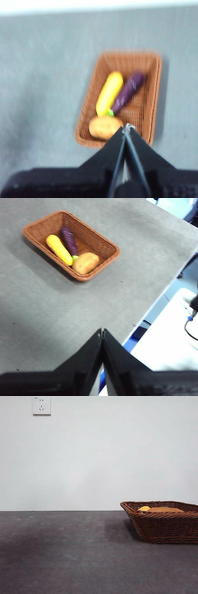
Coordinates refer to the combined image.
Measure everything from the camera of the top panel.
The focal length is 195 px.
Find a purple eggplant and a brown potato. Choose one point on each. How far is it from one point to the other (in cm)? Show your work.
Purple eggplant: pixel (128, 91), depth ≈ 53.4 cm
Brown potato: pixel (103, 126), depth ≈ 47.3 cm
Difference in the image plane ≈ 10.4 cm
Depth difference = 53.4 - 47.3 = 6.1 cm
Straight-line distance = sqrt(difference in the image plane^2 + depth difference^2) = sqrt(10.4^2 + 6.1^2) = 12.1 cm
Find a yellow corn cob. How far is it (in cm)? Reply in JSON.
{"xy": [109, 92], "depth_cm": 53.9}
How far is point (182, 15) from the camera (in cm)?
73.2
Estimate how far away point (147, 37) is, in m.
0.70
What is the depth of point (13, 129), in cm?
58.6
